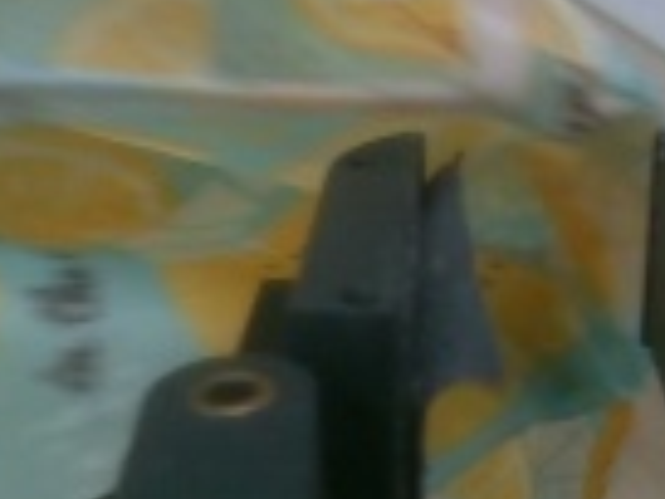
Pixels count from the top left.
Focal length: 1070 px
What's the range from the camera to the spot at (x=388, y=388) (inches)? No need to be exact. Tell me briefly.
Roughly 3 inches from the viewpoint.

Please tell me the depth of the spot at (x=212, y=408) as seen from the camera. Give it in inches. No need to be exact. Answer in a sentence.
That's 3 inches.

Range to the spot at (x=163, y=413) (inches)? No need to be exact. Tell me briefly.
Close to 3 inches.

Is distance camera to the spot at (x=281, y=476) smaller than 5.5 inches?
Yes

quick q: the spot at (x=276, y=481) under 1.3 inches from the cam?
No

